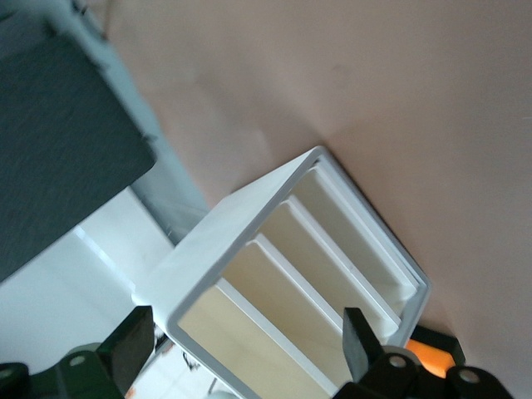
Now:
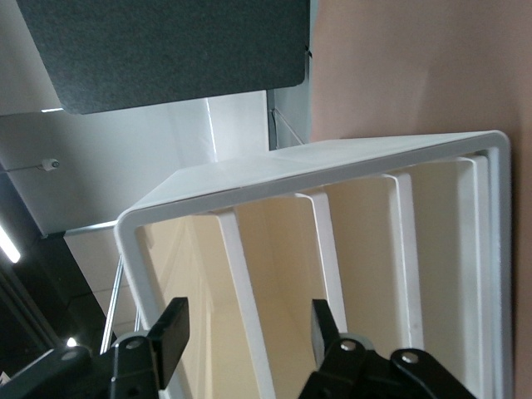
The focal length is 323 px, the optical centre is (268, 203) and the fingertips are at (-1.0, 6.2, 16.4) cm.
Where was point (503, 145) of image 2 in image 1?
[323, 151]
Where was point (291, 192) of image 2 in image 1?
[243, 245]
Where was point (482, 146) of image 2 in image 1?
[314, 158]
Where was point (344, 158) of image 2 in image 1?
[255, 208]
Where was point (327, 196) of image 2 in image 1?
[262, 233]
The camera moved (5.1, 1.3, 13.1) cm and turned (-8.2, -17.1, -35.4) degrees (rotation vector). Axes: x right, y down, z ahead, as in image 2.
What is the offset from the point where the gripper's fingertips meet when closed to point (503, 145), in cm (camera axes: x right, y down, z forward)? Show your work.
Match in image 1: (323, 151)
Lens distortion: small, but there's too little parallax to triangulate reliably
Depth by eye ≈ 24.3 cm
Right of the camera ≈ 17.9 cm
Down from the camera ≈ -4.4 cm
From the fingertips = (right, down, depth) − fingertips = (17.9, -4.4, 24.3) − (-1.0, 6.2, 16.4) = (18.9, -10.6, 7.9) cm
Would the fingertips close on that exact spot? no
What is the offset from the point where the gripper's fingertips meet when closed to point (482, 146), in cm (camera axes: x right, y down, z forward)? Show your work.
Match in image 1: (314, 158)
Lens distortion: small
With the camera's turn undone = (314, 158) rotated by (8.2, 17.1, 35.4) degrees = (452, 177)
Parallax in y = 177 − 146 = 31 px
Pixels from centre = 177 − 203 = -26 px
Depth = (focal length × move down − pixels from centre × move ahead) / parallax = (323 × 1.3 − (-26) × 13.1) / 31 = (419.9 − (-340.6)) / 31 = 760.5 / 31 = 24.5 cm
Right of the camera ≈ 16.4 cm
Down from the camera ≈ -4.3 cm
From the fingertips = (right, down, depth) − fingertips = (16.4, -4.3, 24.5) − (-1.0, 6.2, 16.4) = (17.4, -10.5, 8.1) cm
Would the fingertips close on that exact spot? no
